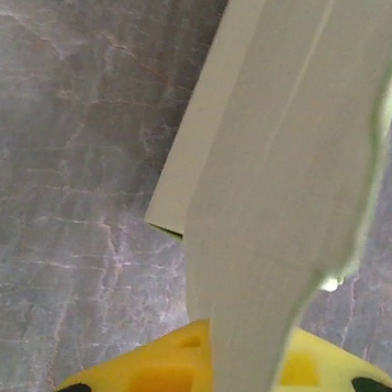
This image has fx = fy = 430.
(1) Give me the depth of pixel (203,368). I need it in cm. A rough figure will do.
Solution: 7 centimeters, roughly.
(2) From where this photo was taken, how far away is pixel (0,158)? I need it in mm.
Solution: 191 millimeters or so.
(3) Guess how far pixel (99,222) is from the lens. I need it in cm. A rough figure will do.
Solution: Estimated at 21 centimeters.
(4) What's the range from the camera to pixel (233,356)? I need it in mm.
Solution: 71 millimeters.
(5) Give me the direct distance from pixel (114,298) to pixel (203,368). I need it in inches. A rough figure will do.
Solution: 6 inches or so.
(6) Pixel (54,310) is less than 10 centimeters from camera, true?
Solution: no
